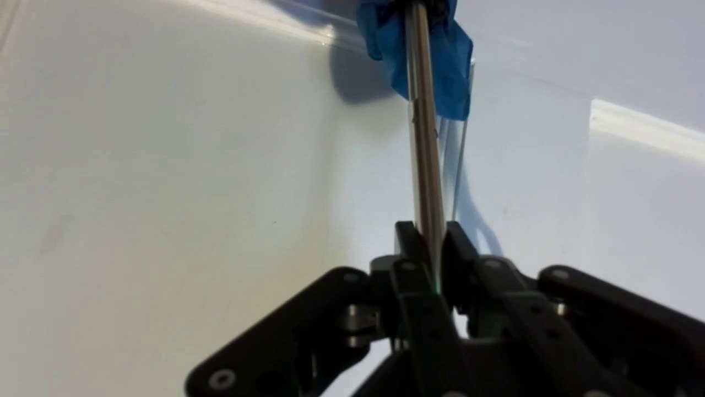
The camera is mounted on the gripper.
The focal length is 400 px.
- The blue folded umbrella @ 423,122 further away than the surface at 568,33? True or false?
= false
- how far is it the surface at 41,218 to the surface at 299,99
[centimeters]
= 16.1
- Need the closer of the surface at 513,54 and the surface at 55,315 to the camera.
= surface at 55,315
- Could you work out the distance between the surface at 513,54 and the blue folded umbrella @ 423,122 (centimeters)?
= 16.4
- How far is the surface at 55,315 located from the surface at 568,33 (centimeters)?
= 38.5
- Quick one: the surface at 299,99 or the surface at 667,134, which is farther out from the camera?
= surface at 667,134
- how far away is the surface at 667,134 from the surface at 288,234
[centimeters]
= 30.6
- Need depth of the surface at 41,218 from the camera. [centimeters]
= 22.3
